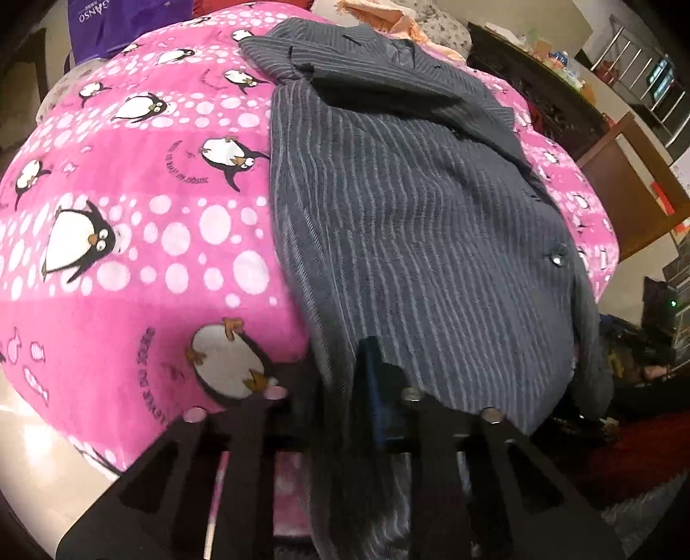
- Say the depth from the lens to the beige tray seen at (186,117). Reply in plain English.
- I can't see the beige tray here.
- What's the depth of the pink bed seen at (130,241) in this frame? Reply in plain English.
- The photo places the pink bed seen at (130,241) at a depth of 0.106 meters.
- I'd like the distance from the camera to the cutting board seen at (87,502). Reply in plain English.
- I can't tell, because I don't see any cutting board.
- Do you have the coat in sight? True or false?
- True.
